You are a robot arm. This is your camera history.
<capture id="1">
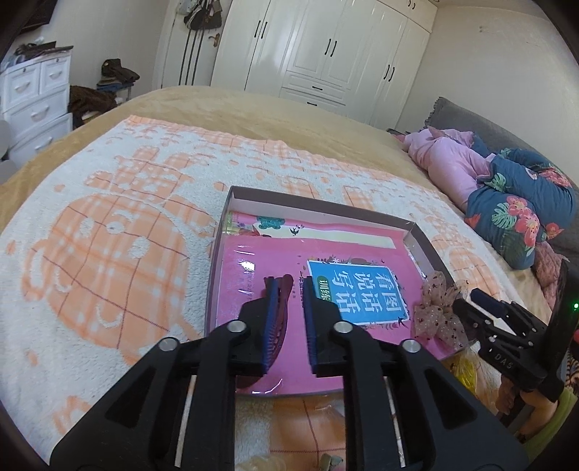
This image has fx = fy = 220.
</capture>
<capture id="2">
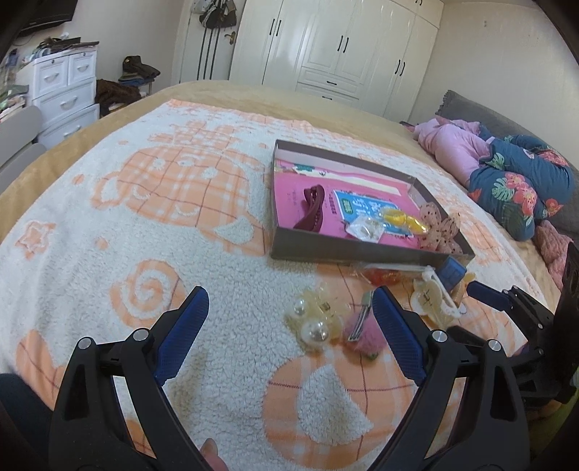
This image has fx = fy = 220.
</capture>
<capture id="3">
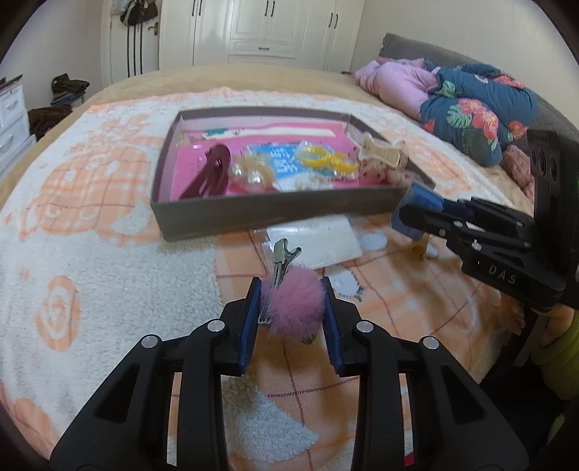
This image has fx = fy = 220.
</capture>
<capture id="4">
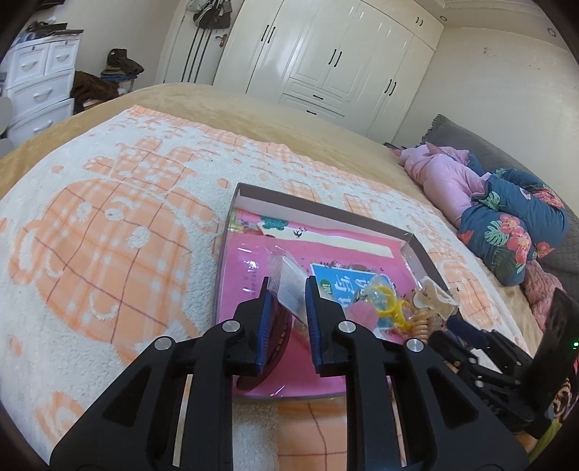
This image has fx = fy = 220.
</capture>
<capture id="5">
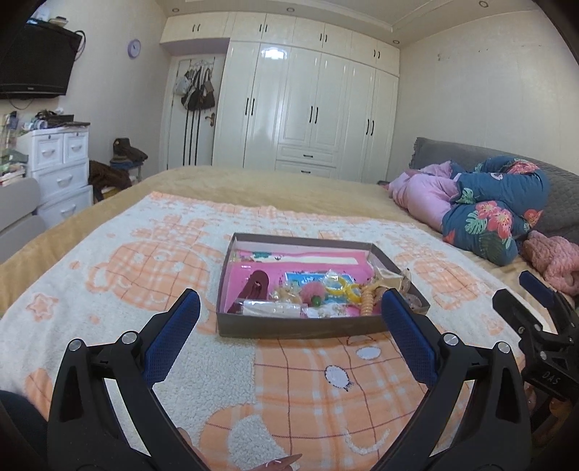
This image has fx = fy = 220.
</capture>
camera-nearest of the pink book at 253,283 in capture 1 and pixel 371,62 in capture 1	the pink book at 253,283 in capture 1
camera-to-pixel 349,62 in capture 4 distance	195.5 cm
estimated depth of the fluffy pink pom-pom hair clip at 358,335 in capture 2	14.4 cm
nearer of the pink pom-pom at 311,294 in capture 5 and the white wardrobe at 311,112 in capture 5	the pink pom-pom
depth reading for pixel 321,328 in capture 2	14.2 cm
